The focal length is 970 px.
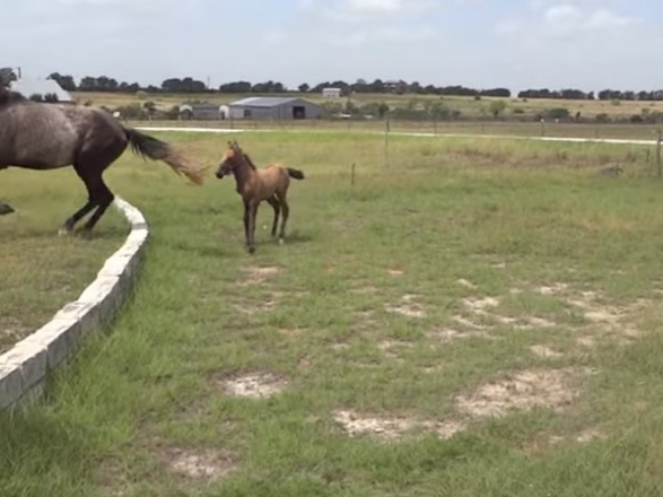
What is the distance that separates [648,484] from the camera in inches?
160

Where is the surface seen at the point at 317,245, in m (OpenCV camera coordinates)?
(-0.17, -0.03, 11.91)

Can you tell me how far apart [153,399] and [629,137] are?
144 ft

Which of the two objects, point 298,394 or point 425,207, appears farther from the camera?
point 425,207

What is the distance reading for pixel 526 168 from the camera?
91.1ft

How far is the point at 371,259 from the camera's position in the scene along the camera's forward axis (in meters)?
10.9

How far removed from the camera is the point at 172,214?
1508 cm

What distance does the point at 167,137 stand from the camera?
137ft

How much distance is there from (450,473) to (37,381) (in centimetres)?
228

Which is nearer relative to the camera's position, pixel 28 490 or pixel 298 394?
pixel 28 490

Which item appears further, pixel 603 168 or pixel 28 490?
pixel 603 168

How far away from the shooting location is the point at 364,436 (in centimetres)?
477

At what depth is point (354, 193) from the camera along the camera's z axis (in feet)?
61.7

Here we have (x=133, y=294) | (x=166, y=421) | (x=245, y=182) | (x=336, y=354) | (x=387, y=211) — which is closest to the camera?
(x=166, y=421)

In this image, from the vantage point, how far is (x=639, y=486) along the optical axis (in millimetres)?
4054

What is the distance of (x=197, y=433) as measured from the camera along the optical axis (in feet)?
15.5

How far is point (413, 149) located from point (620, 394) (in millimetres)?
29168

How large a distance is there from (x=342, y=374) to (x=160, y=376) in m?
1.10

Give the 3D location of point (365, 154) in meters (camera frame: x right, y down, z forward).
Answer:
(1.18, -3.30, 33.82)

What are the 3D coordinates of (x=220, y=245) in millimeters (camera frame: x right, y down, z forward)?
(-1350, -35, 11798)

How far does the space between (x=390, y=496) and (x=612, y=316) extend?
4505mm

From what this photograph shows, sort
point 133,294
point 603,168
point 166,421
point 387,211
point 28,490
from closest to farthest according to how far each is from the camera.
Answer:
point 28,490 → point 166,421 → point 133,294 → point 387,211 → point 603,168

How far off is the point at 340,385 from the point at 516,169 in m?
22.3
